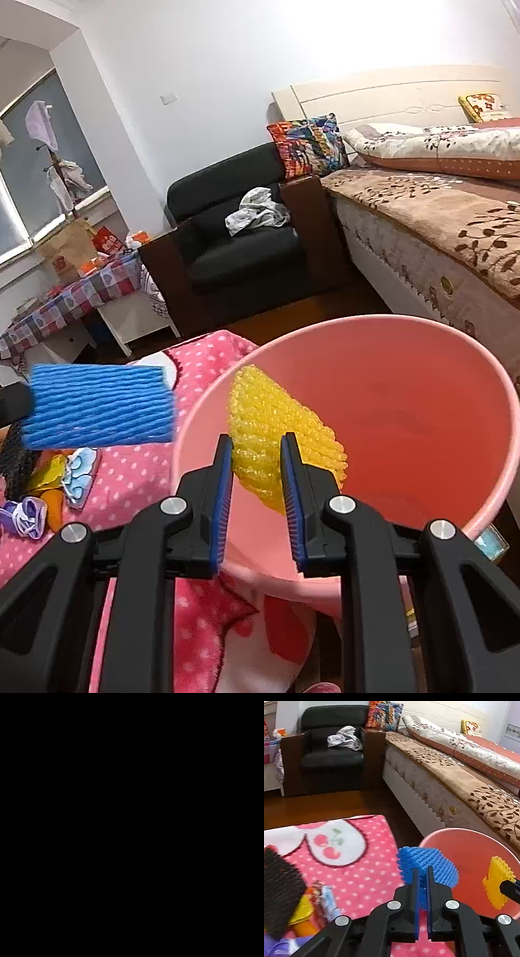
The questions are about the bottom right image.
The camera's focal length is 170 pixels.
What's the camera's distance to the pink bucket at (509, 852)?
Approx. 288 millimeters
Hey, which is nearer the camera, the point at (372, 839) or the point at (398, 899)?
The point at (398, 899)
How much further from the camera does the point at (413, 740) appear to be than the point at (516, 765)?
Approx. 684 millimeters
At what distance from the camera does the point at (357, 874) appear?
Approx. 266 millimeters
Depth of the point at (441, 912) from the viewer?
Approx. 73 millimeters
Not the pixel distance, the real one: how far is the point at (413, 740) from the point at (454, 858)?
Approx. 1196 millimeters
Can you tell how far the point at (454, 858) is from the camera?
Approx. 372 millimeters
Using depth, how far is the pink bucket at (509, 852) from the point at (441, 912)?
Approx. 309 millimeters
